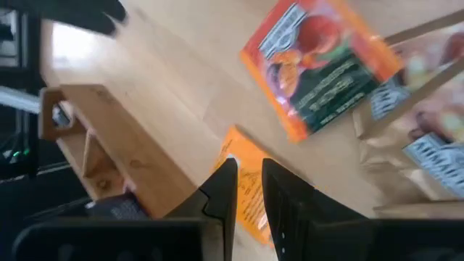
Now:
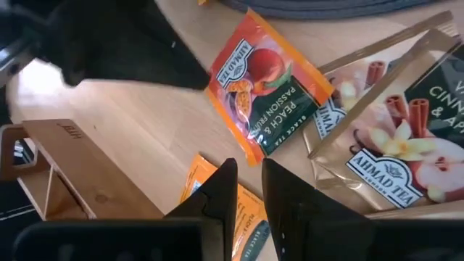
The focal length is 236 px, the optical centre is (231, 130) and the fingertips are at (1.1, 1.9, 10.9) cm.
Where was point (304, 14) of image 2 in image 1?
out of view
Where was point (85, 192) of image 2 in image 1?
[120, 157]
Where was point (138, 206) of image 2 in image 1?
[170, 174]
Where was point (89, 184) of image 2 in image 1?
[124, 149]
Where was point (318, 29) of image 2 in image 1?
out of view
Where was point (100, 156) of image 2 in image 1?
[132, 123]
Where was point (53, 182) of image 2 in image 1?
[89, 145]
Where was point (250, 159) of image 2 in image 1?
[290, 137]
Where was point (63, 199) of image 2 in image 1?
[99, 161]
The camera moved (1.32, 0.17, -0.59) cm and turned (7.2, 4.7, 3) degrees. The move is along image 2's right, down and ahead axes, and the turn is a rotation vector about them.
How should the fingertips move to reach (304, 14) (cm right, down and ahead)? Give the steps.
In image 1: out of view, so can't triangulate
Estimated depth ~ 13.2 cm
Right of the camera = (x - centre x) * depth / focal length = (304 - 231) * 13.2 / 236 = 4.1 cm
Down from the camera = (y - centre y) * depth / focal length = (14 - 130) * 13.2 / 236 = -6.5 cm
Offset = (right, down, depth) - fingertips = (4.1, -6.5, 13.2) - (1.1, 1.9, 10.9) = (3.0, -8.4, 2.3) cm
Is that point where the fingertips would close? no
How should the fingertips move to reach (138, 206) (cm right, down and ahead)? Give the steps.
In image 1: (170, 174)
Lens distortion: small
With the camera's turn undone = (170, 174) rotated by (-7.2, -4.7, -3) degrees = (150, 211)
Shift in x = 150 - 138 = 12 px
Pixels from centre = 150 - 231 = -81 px
Depth = (focal length * move right - pixels from centre * move ahead) / shift = (236 * 1.32 - (-81) * (-0.59)) / 12 = (311.52 - 47.79) / 12 = 263.73 / 12 = 22.0 cm
Right of the camera = (x - centre x) * depth / focal length = (138 - 231) * 22.0 / 236 = -8.7 cm
Down from the camera = (y - centre y) * depth / focal length = (206 - 130) * 22.0 / 236 = 7.1 cm
Offset = (right, down, depth) - fingertips = (-8.7, 7.1, 22.0) - (1.1, 1.9, 10.9) = (-9.8, 5.2, 11.1) cm
Is that point where the fingertips would close? no
